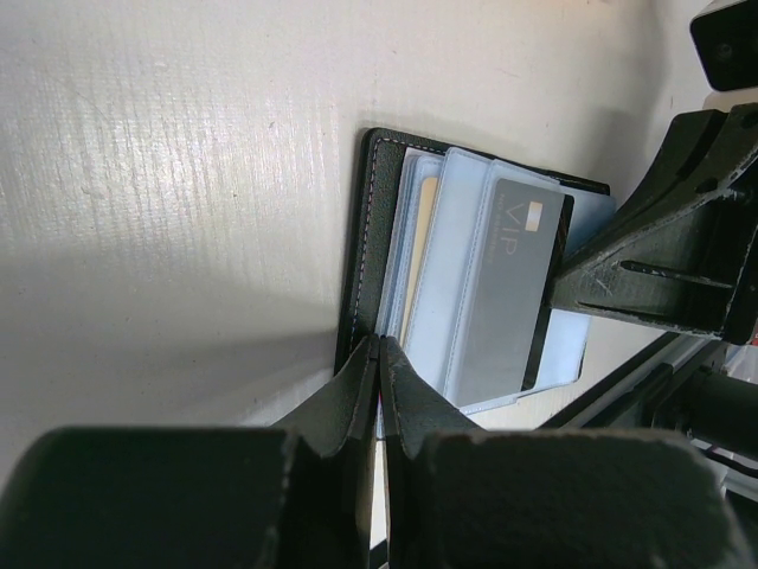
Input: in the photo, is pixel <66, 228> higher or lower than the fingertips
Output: Higher
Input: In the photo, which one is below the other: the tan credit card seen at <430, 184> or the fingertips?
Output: The fingertips
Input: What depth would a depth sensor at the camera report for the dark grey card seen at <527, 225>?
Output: 17.7 cm
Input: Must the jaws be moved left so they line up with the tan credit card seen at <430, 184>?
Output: Nope
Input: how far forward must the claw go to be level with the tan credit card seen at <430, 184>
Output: 3.4 cm
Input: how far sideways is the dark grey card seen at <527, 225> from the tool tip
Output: 5.7 cm right
